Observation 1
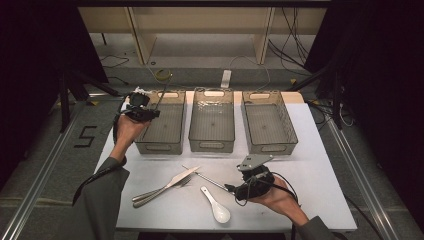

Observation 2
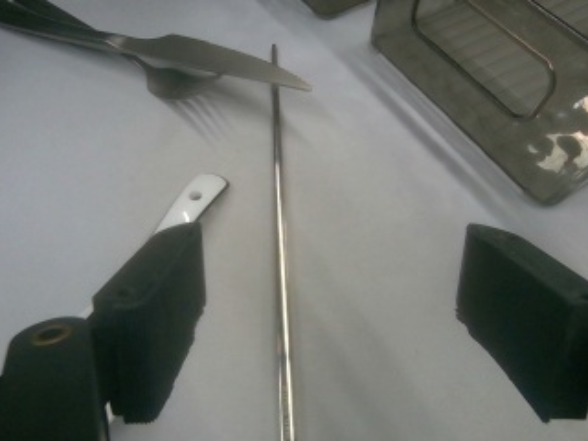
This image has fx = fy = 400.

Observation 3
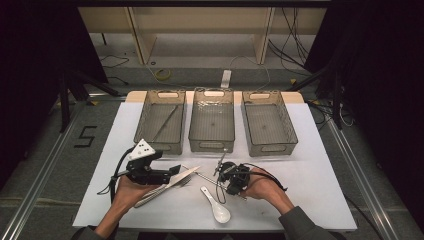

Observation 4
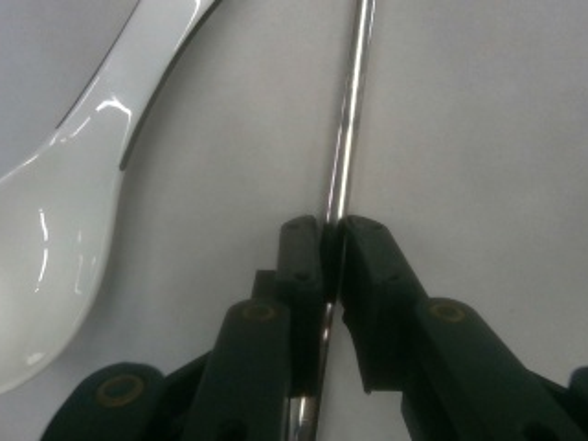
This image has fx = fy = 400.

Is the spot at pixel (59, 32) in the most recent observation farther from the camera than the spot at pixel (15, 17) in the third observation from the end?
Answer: No
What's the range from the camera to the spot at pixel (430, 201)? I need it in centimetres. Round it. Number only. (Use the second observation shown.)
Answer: 20
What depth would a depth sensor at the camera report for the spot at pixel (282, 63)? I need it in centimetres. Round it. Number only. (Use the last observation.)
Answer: 10
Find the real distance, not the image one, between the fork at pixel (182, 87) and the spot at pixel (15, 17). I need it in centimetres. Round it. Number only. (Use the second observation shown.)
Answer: 13
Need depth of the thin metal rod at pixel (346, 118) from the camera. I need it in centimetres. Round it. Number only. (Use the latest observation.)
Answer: 11
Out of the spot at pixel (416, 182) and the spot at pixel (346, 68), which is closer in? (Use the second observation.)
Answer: spot at pixel (416, 182)
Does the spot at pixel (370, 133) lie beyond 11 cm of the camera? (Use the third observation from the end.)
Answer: Yes
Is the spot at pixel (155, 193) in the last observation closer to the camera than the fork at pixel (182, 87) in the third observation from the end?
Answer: Yes
